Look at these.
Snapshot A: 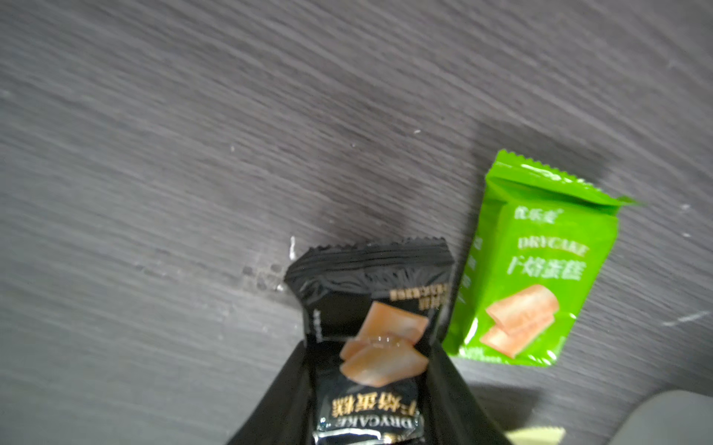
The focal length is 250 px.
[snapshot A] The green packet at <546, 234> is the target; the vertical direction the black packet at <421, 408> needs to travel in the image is up.
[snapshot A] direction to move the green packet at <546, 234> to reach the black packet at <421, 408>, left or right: left
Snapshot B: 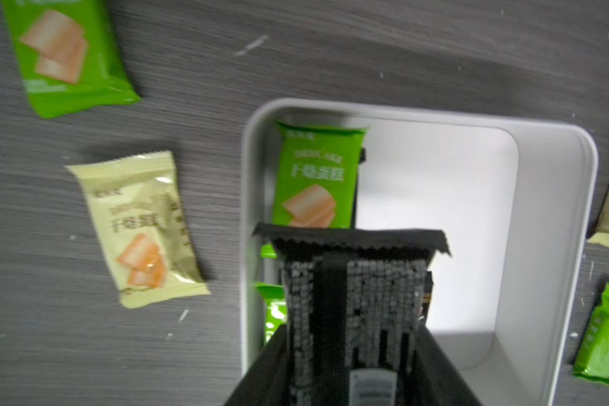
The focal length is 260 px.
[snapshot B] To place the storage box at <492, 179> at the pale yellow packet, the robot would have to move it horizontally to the left in the image.
